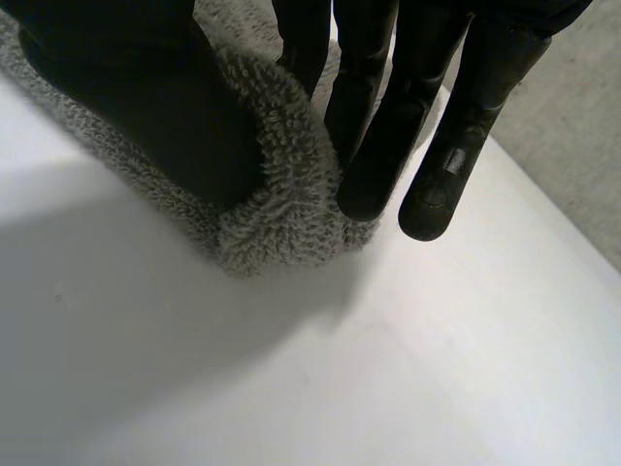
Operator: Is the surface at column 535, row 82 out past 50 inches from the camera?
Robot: No
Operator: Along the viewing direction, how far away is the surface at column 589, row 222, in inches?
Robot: 22.4 inches
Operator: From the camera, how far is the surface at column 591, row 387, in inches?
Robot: 10.1 inches
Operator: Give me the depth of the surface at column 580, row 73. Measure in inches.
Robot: 20.7 inches
